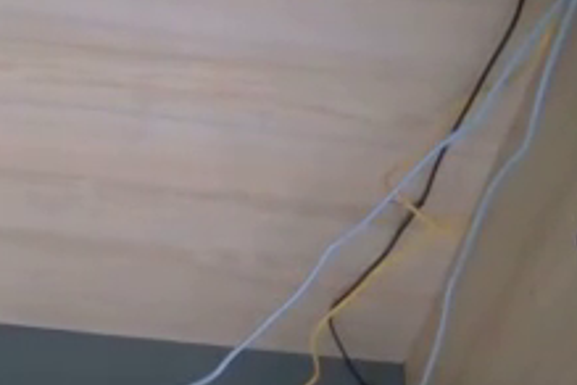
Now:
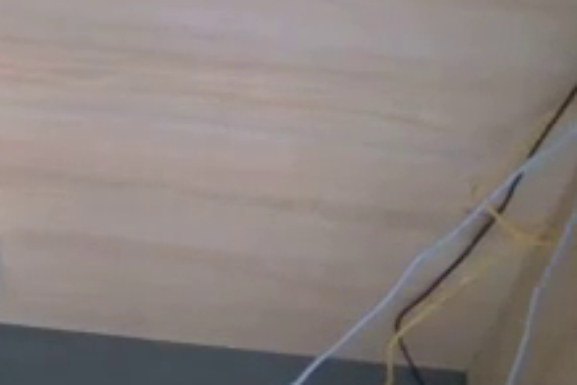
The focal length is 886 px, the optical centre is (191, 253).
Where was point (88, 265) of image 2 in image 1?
[19, 257]
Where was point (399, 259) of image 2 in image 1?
[326, 250]
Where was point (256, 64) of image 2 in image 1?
[167, 55]
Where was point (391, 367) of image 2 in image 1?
[317, 358]
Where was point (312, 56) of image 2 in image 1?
[222, 46]
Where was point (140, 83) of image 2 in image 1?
[54, 74]
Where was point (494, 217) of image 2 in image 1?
[411, 208]
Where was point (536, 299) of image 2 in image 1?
[459, 289]
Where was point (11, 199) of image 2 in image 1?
out of view
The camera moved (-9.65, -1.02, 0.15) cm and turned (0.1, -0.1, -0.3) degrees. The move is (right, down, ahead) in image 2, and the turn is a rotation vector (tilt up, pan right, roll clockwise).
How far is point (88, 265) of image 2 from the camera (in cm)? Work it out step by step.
In image 1: (19, 257)
Lens distortion: small
Corrected for the turn = (19, 257) rotated by (-0.1, 0.1, 0.3) degrees = (21, 258)
Shift in x = 21 - 88 = -67 px
Pixels from centre = 21 - 191 = -170 px
Depth = (focal length × move right - pixels from centre × move ahead) / shift = (886 × (-9.65) - (-170) × 0.15) / (-67) = (-8549.9 - (-25.5)) / (-67) = -8524.4 / (-67) = 127.2 cm
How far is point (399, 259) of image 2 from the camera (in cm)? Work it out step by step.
In image 1: (326, 250)
Lens distortion: small
Corrected for the turn = (326, 250) rotated by (-0.1, 0.1, 0.3) degrees = (328, 252)
Shift in x = 328 - 399 = -71 px
Pixels from centre = 328 - 191 = 137 px
Depth = (focal length × move right - pixels from centre × move ahead) / shift = (886 × (-9.65) - 137 × 0.15) / (-71) = (-8549.9 - 20.55) / (-71) = -8570.45 / (-71) = 120.7 cm
